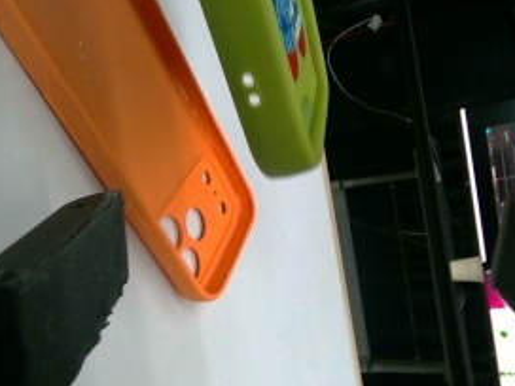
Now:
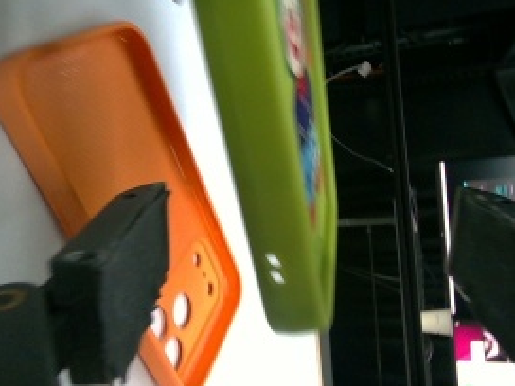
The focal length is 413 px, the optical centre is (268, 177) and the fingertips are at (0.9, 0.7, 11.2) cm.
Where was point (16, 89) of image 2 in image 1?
out of view
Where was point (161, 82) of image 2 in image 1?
out of view
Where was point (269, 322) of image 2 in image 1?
[256, 162]
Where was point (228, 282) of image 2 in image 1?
[240, 202]
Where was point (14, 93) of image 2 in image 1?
out of view
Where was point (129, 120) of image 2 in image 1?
[122, 31]
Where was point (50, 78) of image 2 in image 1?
out of view
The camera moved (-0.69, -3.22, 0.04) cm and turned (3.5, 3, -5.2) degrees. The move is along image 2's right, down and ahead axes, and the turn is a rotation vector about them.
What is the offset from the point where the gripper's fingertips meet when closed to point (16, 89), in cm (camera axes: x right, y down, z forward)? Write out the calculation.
Match in image 1: out of view, so can't triangulate
Depth by eye ≈ 11.3 cm
Right of the camera = (x - centre x) * depth / focal length = (16 - 268) * 11.3 / 413 = -6.9 cm
Down from the camera = (y - centre y) * depth / focal length = (89 - 177) * 11.3 / 413 = -2.4 cm
Offset = (right, down, depth) - fingertips = (-6.9, -2.4, 11.3) - (0.9, 0.7, 11.2) = (-7.8, -3.1, 0.1) cm
Would the fingertips close on that exact spot? no
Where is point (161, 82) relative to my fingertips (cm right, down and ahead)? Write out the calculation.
Match in image 1: out of view, so can't triangulate
Depth by eye ≈ 18.3 cm
Right of the camera = (x - centre x) * depth / focal length = (161 - 268) * 18.3 / 413 = -4.7 cm
Down from the camera = (y - centre y) * depth / focal length = (82 - 177) * 18.3 / 413 = -4.2 cm
Offset = (right, down, depth) - fingertips = (-4.7, -4.2, 18.3) - (0.9, 0.7, 11.2) = (-5.6, -4.9, 7.1) cm
Would the fingertips close on that exact spot? no
